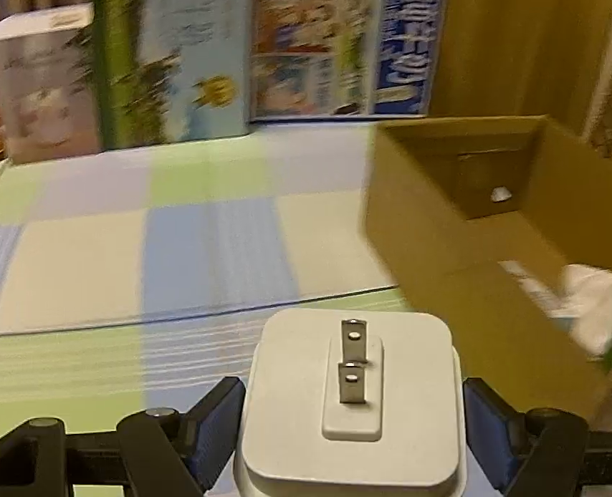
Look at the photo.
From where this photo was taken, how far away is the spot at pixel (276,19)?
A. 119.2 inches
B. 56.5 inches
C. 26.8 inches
C. 26.8 inches
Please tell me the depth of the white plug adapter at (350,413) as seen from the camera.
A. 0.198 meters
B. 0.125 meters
B. 0.125 meters
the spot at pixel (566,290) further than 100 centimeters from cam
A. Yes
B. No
B. No
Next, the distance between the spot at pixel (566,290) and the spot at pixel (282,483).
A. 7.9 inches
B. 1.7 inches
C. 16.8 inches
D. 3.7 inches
C. 16.8 inches
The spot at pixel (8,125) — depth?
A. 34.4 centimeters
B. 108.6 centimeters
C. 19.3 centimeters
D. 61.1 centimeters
D. 61.1 centimeters
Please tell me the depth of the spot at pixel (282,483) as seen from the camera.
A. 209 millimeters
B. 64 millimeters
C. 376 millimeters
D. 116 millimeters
D. 116 millimeters
